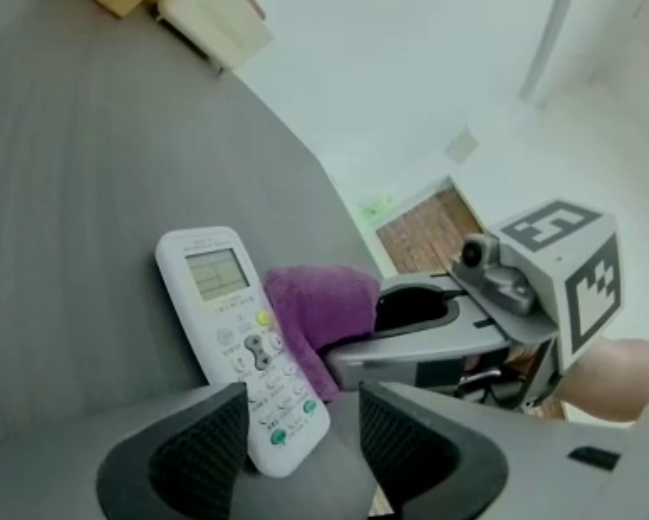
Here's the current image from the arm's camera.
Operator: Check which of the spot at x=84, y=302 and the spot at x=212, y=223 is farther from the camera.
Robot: The spot at x=212, y=223.
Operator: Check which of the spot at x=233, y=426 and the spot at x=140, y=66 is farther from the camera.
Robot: The spot at x=140, y=66.
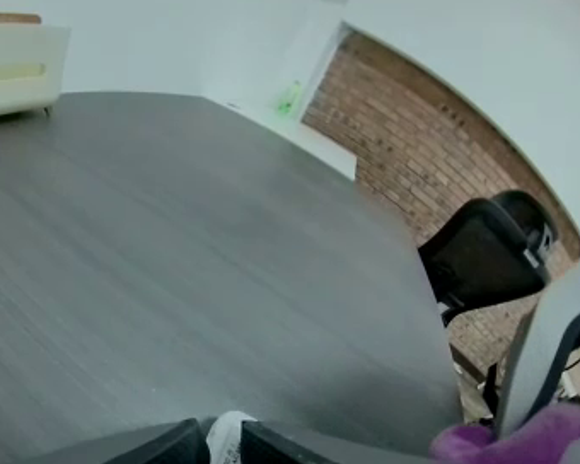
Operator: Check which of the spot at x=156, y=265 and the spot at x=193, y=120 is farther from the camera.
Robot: The spot at x=193, y=120.
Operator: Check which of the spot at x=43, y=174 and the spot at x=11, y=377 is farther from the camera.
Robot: The spot at x=43, y=174.
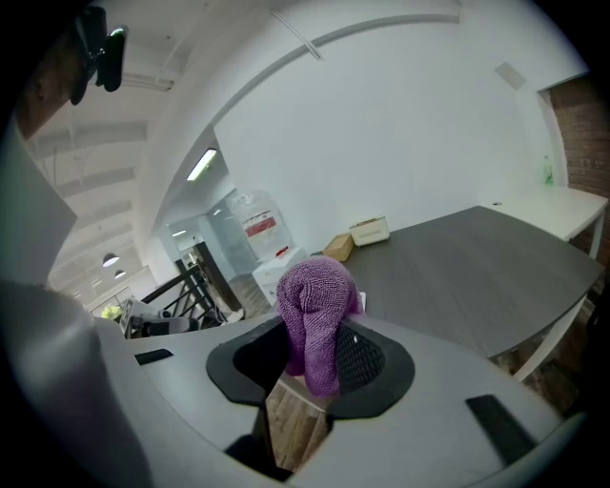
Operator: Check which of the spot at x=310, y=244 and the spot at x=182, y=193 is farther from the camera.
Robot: The spot at x=182, y=193.
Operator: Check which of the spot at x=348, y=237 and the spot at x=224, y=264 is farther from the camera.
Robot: The spot at x=224, y=264.
